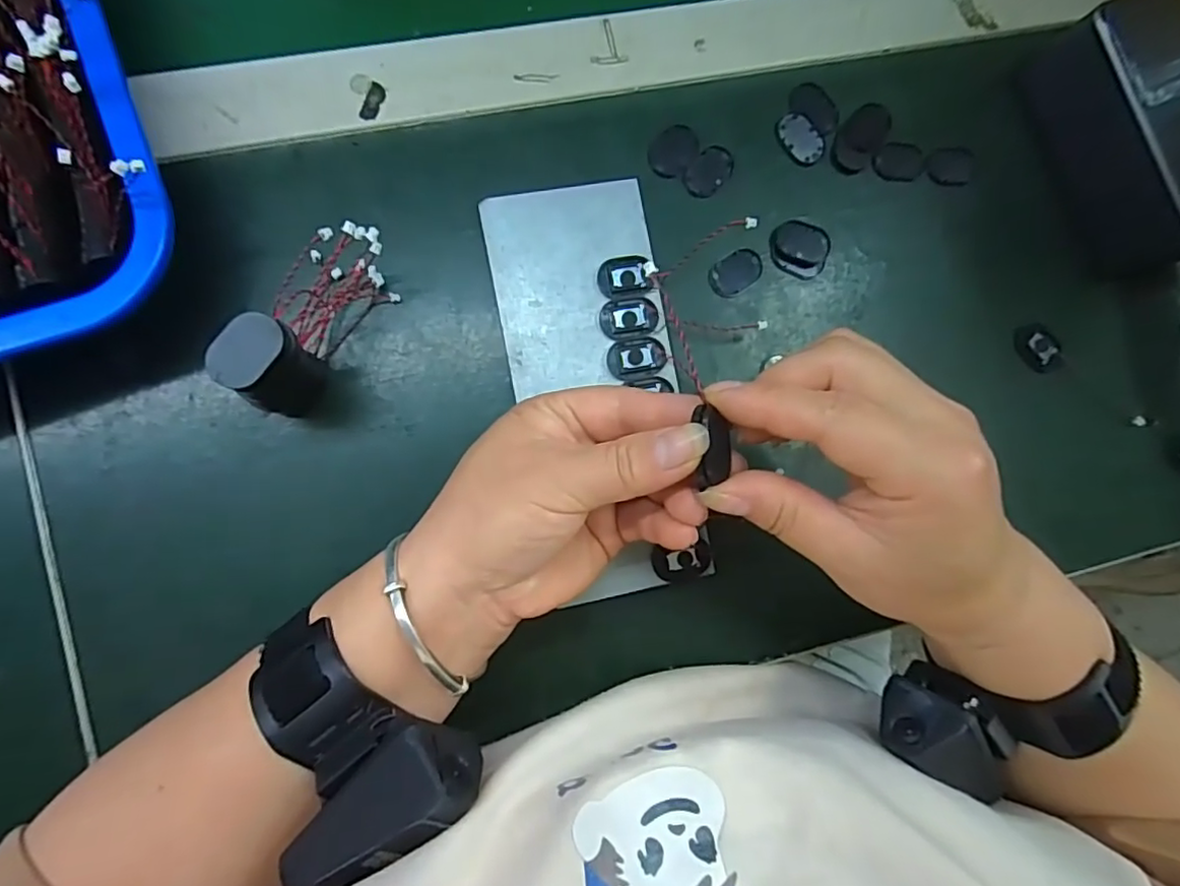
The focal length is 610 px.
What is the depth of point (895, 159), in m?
0.322
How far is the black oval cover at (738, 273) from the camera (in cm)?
30.8
